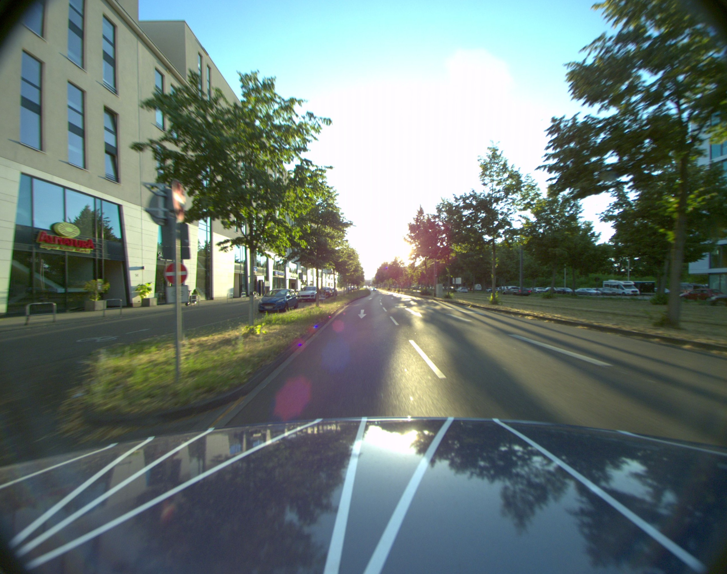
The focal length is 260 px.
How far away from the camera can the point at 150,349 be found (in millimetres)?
6843

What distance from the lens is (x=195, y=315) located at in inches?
588

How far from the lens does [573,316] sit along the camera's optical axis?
11.3 m

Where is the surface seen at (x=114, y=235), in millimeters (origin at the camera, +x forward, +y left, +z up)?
(16474, 16177, 3529)

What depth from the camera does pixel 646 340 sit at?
6.57 metres

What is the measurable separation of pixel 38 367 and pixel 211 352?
367cm

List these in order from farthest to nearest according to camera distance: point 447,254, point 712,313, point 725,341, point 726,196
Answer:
1. point 447,254
2. point 726,196
3. point 712,313
4. point 725,341

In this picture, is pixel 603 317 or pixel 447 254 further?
pixel 447 254

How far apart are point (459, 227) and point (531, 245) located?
55.1ft

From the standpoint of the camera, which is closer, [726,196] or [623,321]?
[623,321]

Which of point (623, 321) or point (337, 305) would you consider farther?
point (337, 305)

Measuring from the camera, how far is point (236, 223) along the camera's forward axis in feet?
20.9

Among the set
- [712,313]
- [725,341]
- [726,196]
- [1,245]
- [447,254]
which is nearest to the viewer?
[725,341]

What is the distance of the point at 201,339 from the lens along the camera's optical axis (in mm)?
8410

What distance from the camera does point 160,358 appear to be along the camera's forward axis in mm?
5610

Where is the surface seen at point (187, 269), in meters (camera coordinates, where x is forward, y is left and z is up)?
(23.15, 16.07, 1.84)

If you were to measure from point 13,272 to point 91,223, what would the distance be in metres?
4.47

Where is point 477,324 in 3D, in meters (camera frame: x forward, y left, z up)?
(10.43, -4.60, -1.43)

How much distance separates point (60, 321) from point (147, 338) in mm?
7074

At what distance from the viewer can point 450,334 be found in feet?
27.8

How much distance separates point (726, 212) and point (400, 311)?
739 inches

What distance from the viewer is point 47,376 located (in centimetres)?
506

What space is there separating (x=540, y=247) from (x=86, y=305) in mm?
36316
